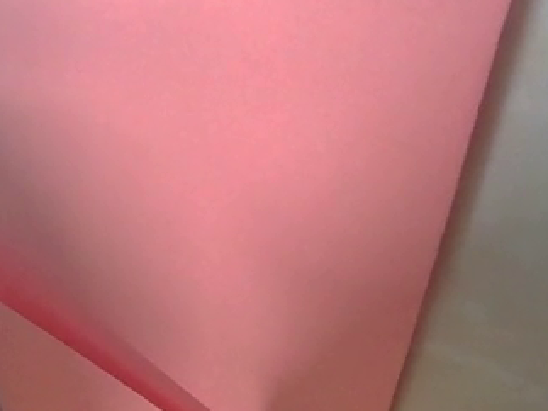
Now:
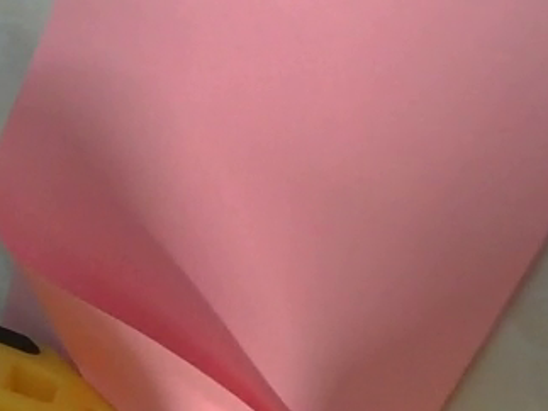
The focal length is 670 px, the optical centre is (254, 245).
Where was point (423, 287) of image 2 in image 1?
[280, 350]
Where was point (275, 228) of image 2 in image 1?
[148, 303]
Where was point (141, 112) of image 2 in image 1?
[22, 202]
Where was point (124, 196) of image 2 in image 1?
[19, 284]
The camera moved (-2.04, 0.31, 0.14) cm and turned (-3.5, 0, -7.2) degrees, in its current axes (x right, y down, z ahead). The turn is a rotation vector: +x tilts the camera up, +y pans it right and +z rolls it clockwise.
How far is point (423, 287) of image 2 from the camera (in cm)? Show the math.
Same point in image 1: (280, 350)
Lens distortion: small
Without the rotation = (280, 350) rotated by (3.5, 0, 7.2) degrees = (269, 311)
Parallax in x = 269 − 423 = -154 px
Pixels from centre = 269 − 254 = 15 px
Depth = (focal length × move right − pixels from centre × move ahead) ÷ parallax = (670 × (-2.04) − 15 × 0.14) ÷ (-154) = (-1366.8 − 2.1) ÷ (-154) = -1368.9 ÷ (-154) = 8.9 cm
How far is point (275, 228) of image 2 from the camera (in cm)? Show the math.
Same point in image 1: (148, 303)
Lens distortion: small
Without the rotation = (148, 303) rotated by (3.5, 0, 7.2) degrees = (144, 248)
Parallax in x = 144 − 275 = -131 px
Pixels from centre = 144 − 254 = -110 px
Depth = (focal length × move right − pixels from centre × move ahead) ÷ parallax = (670 × (-2.04) − (-110) × 0.14) ÷ (-131) = (-1366.8 − (-15.4)) ÷ (-131) = -1351.4 ÷ (-131) = 10.3 cm
